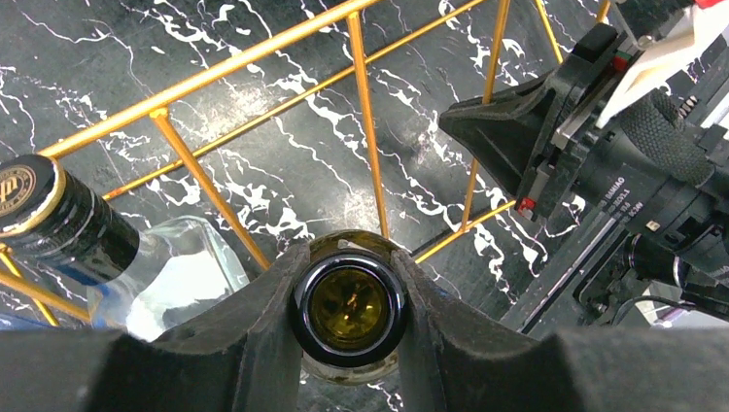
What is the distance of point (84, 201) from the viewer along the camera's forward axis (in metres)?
0.14

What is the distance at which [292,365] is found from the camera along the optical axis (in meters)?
0.11

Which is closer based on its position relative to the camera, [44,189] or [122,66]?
[44,189]

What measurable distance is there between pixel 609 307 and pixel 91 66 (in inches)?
21.98

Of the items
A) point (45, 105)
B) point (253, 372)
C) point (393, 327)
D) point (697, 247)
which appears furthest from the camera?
point (45, 105)

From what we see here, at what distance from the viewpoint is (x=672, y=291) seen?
45.2 cm

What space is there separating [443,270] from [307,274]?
326 mm

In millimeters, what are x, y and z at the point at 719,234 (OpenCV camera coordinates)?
(153, 12, 183)

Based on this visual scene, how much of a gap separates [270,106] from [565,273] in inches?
14.04

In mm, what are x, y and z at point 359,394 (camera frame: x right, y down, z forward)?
(-5, 184, 410)

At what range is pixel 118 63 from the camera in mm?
322

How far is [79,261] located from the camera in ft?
0.47

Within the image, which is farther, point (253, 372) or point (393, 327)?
point (393, 327)

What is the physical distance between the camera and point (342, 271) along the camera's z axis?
0.377ft

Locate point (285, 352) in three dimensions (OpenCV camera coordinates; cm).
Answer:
(-1.9, 3.6, 10.2)

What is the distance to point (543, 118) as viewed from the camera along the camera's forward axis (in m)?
0.22

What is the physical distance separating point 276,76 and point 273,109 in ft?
0.09

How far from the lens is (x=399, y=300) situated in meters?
0.11

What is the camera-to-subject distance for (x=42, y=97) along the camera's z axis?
1.016 ft

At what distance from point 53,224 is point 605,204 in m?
0.24

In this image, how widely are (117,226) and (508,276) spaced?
385 millimetres

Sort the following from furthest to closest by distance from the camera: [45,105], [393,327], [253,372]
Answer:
[45,105] → [393,327] → [253,372]

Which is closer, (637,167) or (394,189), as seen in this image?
(637,167)
